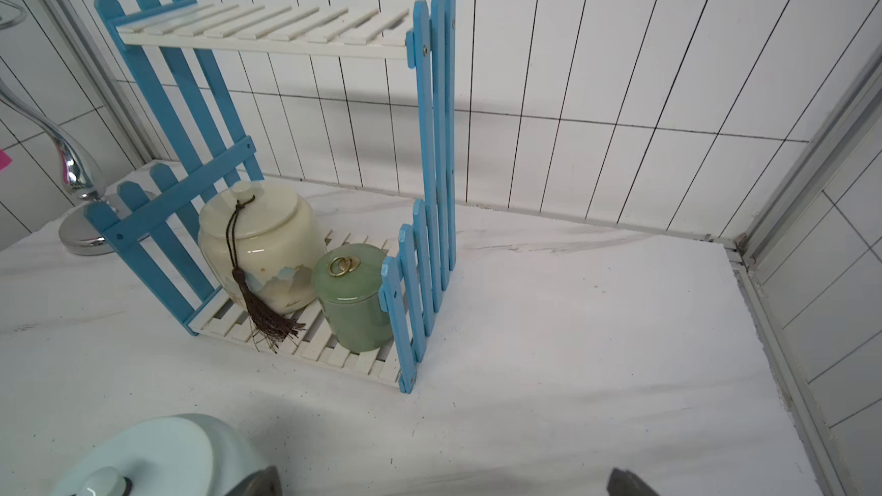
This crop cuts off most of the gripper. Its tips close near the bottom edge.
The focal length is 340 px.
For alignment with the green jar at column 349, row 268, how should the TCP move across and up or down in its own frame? 9.6 centimeters to the left and 3.9 centimeters down.
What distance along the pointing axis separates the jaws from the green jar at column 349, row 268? 24.9 centimeters.
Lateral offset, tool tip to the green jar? 9.6 centimeters to the left.
